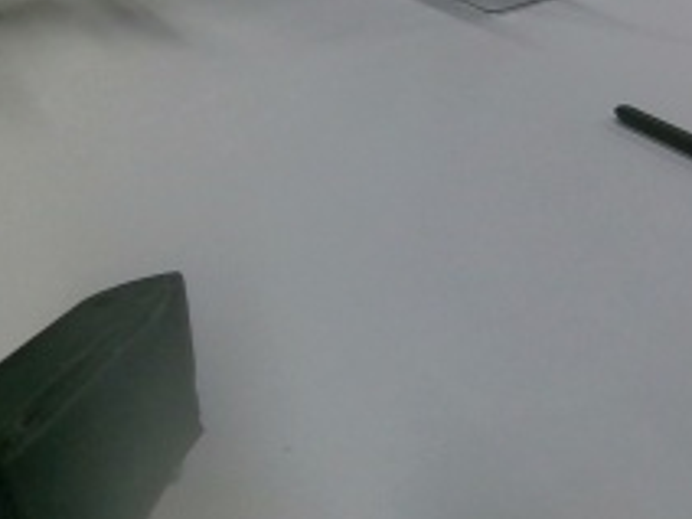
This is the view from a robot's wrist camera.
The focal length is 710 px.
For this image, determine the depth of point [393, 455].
17.5 cm
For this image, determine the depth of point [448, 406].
18.3 cm
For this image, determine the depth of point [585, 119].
29.3 cm
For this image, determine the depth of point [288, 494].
17.2 cm
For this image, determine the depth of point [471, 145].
28.9 cm
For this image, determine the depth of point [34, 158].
33.3 cm
